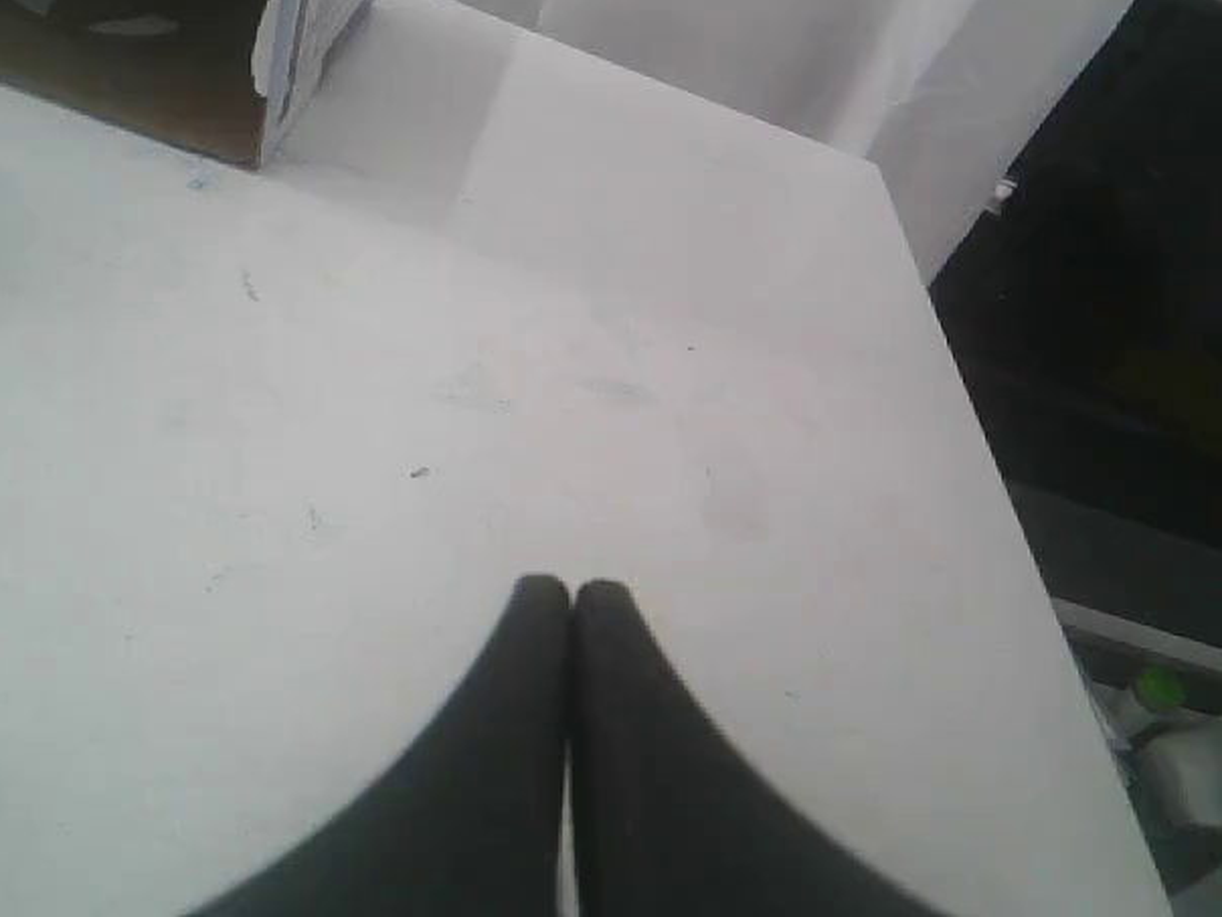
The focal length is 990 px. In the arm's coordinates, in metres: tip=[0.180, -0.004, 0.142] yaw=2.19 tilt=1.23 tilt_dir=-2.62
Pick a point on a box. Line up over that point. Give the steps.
Box: at (274, 65)
Where the gripper would land: below the picture
Error right in the picture ≈ -0.096 m
Error up in the picture ≈ 0.322 m
Picture right, in the arm's axes = (cos(yaw), sin(yaw)) = (cos(2.19), sin(2.19)) = (-0.580, 0.814)
Picture up, in the arm's axes = (-sin(yaw), cos(yaw)) = (-0.814, -0.580)
Move = error right × picture right + error up × picture up = -0.096 × (-0.580, 0.814) + 0.322 × (-0.814, -0.580) = (-0.206, -0.265) m
New position = tip + move = (0.180, -0.004) + (-0.206, -0.265) = (-0.026, -0.269) m
Length of the move = √((-0.206)² + (-0.265)²) = 0.336 m
Already lined up (within 0.02 m)? 0.336 ≥ 0.02, so no
